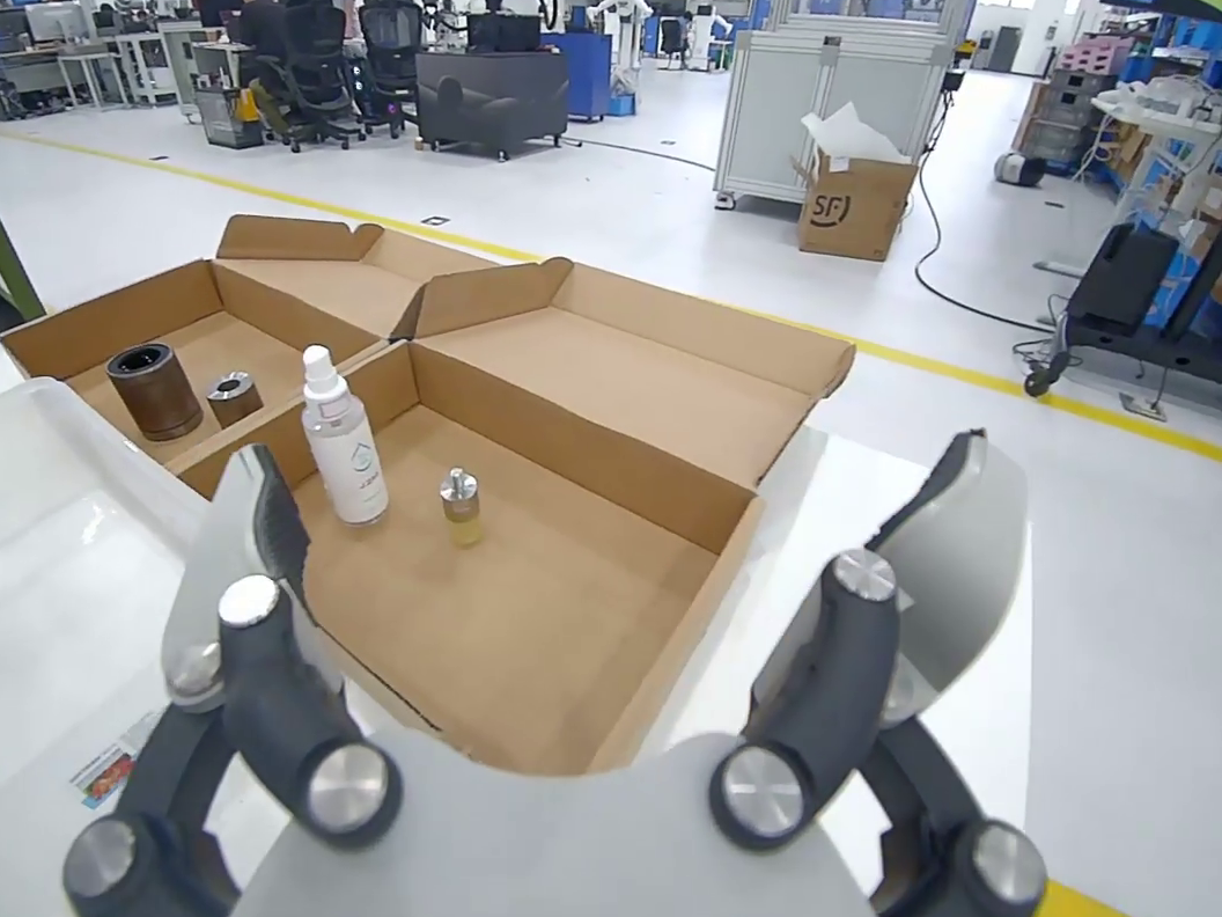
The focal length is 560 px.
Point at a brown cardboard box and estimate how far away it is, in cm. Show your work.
Position in the image: (854, 208)
Opposite edges: (805, 201), (902, 214)
Span in pixels = √((902 - 805)² + (214 - 201)²) = 98 px
Actual span ≈ 39.5 cm
Depth = focal length × actual span / span in pixels = 560 × 39.5 / 98 = 225.7 cm
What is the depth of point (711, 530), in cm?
38.3
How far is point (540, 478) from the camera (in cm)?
44.7
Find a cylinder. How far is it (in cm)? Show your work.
Position in the image: (149, 379)
Opposite edges: (131, 347), (182, 435)
Span in pixels = √((182 - 131)² + (435 - 347)²) = 102 px
Actual span ≈ 8.5 cm
Depth = focal length × actual span / span in pixels = 560 × 8.5 / 102 = 46.7 cm
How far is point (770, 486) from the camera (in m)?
0.44
